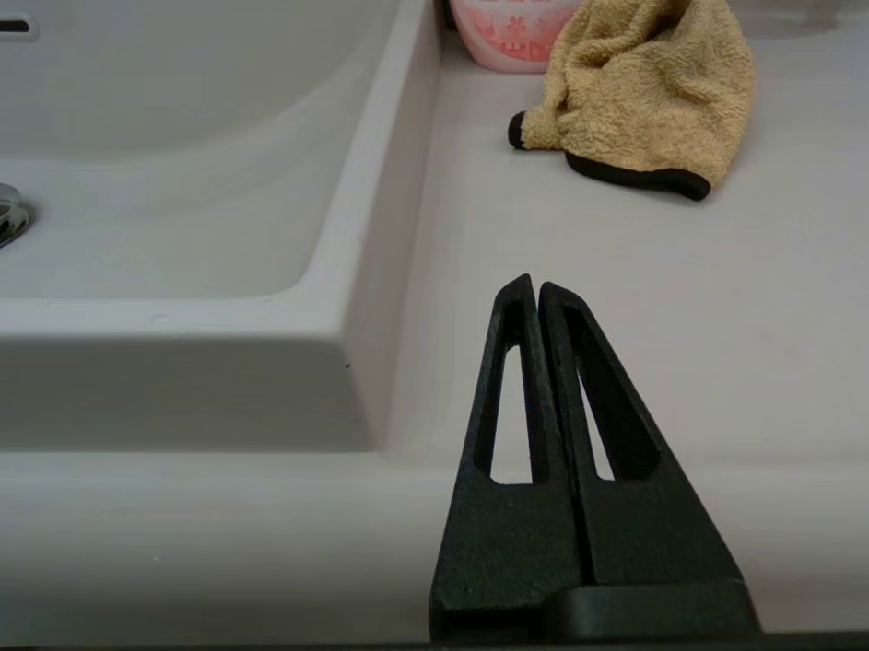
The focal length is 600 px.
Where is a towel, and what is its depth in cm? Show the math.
Location: (644, 88)
Opposite edges: (554, 45), (747, 119)
Apparent size = √((747 - 554)² + (119 - 45)²) = 207 px
Physical size ≈ 12.2 cm
Depth = focal length · physical size / apparent size = 600 · 12.2 / 207 = 35.4 cm
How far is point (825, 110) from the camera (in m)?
0.371
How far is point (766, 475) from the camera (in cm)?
18.9
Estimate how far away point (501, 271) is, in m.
0.266
